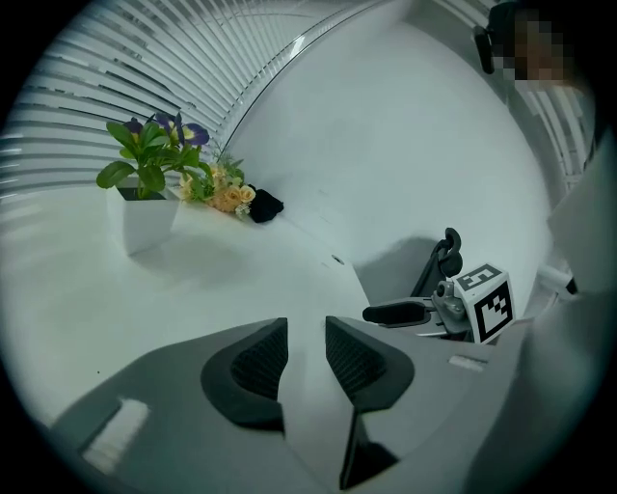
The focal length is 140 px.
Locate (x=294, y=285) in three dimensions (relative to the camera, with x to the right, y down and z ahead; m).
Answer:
(-0.026, 0.072, 0.256)

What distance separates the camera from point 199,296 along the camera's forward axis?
0.13 m

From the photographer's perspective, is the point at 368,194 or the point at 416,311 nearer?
the point at 416,311

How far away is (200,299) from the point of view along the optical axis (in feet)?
0.41

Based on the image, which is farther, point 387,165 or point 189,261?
point 387,165

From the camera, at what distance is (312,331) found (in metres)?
0.18

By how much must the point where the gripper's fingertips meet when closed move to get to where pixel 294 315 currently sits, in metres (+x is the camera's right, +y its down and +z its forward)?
(-0.028, 0.044, 0.080)

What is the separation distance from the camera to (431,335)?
114 mm

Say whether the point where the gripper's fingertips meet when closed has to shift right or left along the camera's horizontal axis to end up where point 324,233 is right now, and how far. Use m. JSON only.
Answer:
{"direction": "right", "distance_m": 0.066}

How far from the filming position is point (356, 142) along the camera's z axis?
22.81 inches

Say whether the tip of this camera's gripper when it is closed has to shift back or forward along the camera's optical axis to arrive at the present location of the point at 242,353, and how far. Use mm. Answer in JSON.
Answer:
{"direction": "back", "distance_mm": 44}

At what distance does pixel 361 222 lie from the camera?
2.172ft

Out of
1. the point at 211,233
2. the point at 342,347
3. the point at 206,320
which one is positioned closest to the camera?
the point at 342,347

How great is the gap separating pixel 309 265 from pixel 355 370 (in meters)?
0.31

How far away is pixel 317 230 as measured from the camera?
69.2 centimetres

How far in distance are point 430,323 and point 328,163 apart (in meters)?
0.68

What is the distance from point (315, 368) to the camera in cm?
13.2

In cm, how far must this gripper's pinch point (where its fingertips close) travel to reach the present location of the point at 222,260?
16.5

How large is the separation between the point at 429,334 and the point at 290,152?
2.512 feet

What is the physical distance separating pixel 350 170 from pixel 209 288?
2.253 feet

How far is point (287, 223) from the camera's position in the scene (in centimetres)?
63.6

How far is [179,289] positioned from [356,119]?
0.86m

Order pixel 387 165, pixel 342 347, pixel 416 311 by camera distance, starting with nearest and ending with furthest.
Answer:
pixel 342 347
pixel 416 311
pixel 387 165

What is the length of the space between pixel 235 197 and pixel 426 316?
419mm

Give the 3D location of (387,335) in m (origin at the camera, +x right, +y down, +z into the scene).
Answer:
(0.043, 0.049, 0.066)

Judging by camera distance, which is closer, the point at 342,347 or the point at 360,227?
the point at 342,347

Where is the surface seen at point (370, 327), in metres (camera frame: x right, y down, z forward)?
(0.039, 0.053, 0.081)
